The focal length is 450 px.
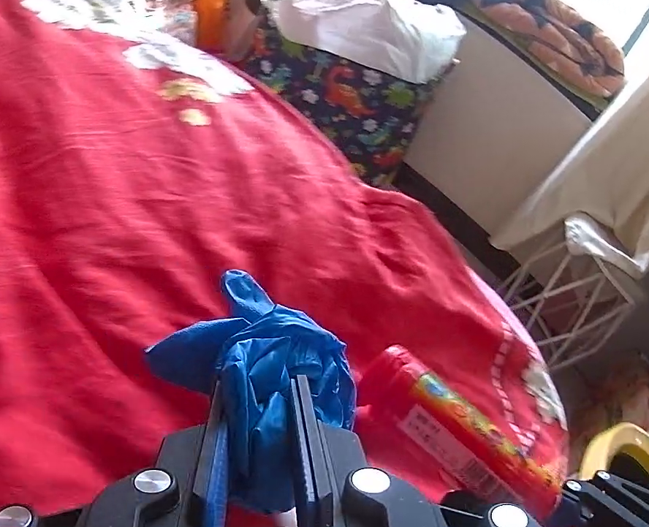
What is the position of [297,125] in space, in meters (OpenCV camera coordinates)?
(-0.020, -0.114, 0.362)

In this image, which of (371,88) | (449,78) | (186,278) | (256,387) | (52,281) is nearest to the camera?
(256,387)

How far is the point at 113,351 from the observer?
163mm

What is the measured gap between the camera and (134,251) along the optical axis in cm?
19.9

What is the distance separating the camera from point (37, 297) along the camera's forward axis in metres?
0.149

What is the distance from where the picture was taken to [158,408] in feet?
0.527

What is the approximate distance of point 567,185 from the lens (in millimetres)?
1225

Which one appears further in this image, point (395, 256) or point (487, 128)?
point (487, 128)

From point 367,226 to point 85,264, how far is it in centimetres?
18.8

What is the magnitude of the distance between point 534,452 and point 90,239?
0.304m

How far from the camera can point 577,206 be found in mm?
1241

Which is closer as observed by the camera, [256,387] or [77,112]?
[256,387]

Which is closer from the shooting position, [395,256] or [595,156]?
[395,256]

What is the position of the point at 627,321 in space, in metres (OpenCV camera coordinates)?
(1.091, 0.182, 1.333)

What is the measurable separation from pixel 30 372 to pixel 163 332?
6.3 centimetres

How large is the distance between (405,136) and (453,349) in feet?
3.505

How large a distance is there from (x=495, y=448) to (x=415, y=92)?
1118 millimetres

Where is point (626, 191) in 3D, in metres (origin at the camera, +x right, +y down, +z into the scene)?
(0.939, -0.230, 1.150)

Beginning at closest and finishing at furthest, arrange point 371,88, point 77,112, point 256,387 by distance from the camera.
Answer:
point 256,387 → point 77,112 → point 371,88

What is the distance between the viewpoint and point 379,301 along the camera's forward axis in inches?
10.47

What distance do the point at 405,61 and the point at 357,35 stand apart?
13.5 centimetres

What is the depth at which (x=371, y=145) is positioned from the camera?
4.035 feet

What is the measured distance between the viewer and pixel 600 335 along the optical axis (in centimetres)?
128.2
